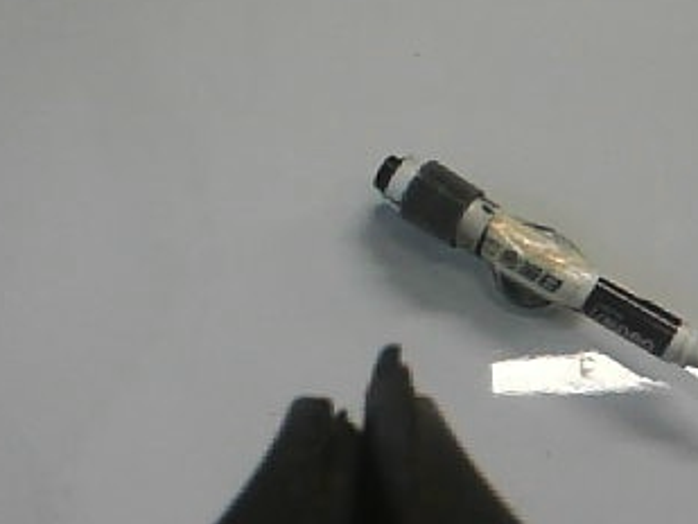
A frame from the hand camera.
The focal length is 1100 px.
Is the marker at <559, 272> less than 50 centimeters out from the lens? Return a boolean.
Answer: True
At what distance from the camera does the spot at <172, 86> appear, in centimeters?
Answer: Approximately 40.2 centimeters.
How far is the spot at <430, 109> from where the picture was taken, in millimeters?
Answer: Close to 394 millimeters.
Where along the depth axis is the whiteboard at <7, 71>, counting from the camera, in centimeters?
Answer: 40.7 centimeters.
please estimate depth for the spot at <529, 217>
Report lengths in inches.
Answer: 15.1 inches.
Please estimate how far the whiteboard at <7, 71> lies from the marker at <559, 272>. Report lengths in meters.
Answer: Estimated: 0.212 meters.
